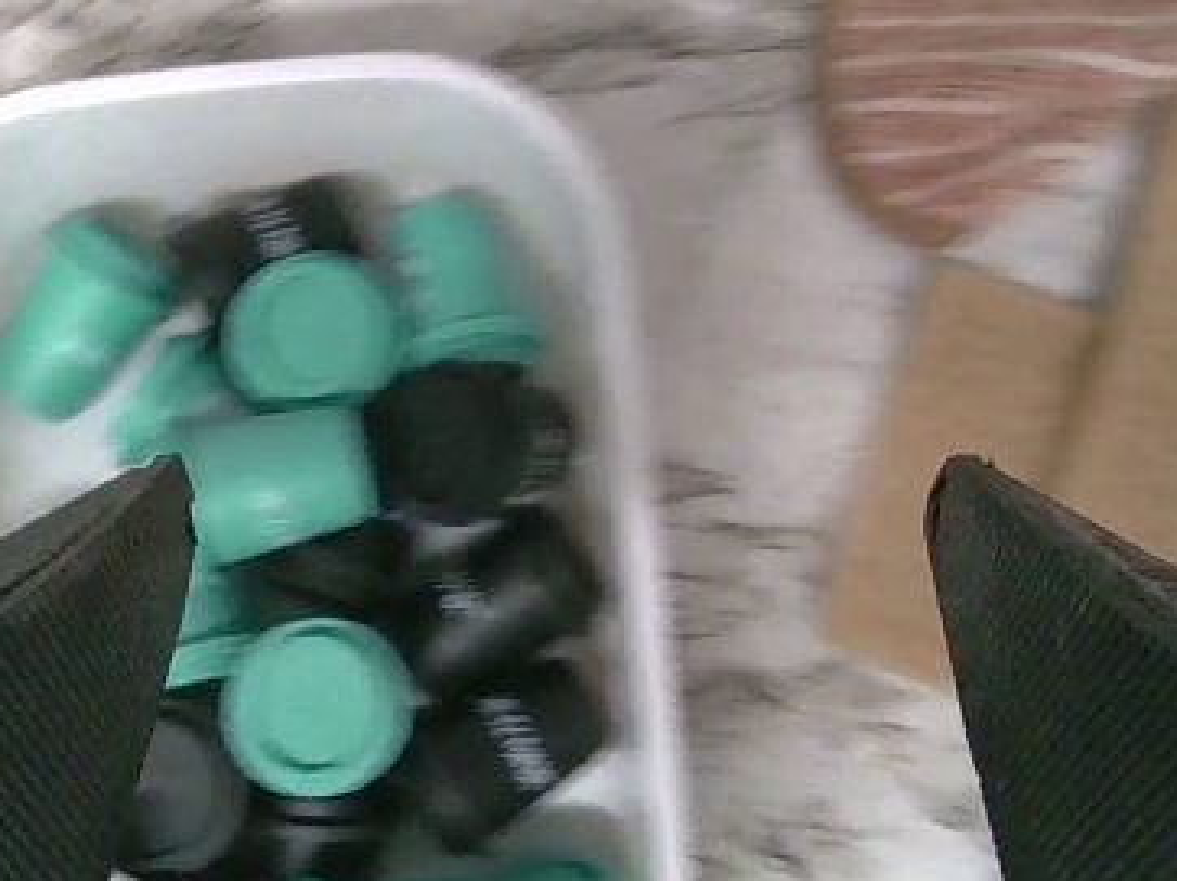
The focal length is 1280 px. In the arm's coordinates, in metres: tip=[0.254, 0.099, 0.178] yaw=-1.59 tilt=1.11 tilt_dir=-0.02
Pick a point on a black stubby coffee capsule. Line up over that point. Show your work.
Black stubby coffee capsule: at (495, 599)
Going straight down, the gripper lands at: (568, 572)
Error right in the image: about -0.016 m
Error up in the image: about -0.005 m
Image right, in the arm's axes = (cos(yaw), sin(yaw)) = (cos(-1.59), sin(-1.59)) = (-0.019, -1.000)
Image up, in the arm's axes = (-sin(yaw), cos(yaw)) = (1.000, -0.019)
Move = error right * image right + error up * image up = -0.016 * (-0.019, -1.000) + (-0.005) * (1.000, -0.019) = (-0.005, 0.016) m
New position = tip + move = (0.254, 0.099) + (-0.005, 0.016) = (0.249, 0.115) m
Length of the move = sqrt((-0.005)^2 + 0.016^2) = 0.017 m
Lined up before the move (within 0.02 m)? 0.017 < 0.02, so yes
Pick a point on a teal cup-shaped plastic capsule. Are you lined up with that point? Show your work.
Teal cup-shaped plastic capsule: at (99, 290)
Going straight down, the gripper lands at: (568, 572)
Error right in the image: about -0.107 m
Error up in the image: about 0.064 m
Image right, in the arm's axes = (cos(yaw), sin(yaw)) = (cos(-1.59), sin(-1.59)) = (-0.019, -1.000)
Image up, in the arm's axes = (-sin(yaw), cos(yaw)) = (1.000, -0.019)
Move = error right * image right + error up * image up = -0.107 * (-0.019, -1.000) + 0.064 * (1.000, -0.019) = (0.066, 0.106) m
New position = tip + move = (0.254, 0.099) + (0.066, 0.106) = (0.320, 0.205) m
Length of the move = sqrt(0.066^2 + 0.106^2) = 0.125 m
Lined up (within 0.02 m)? 0.125 >= 0.02, so no
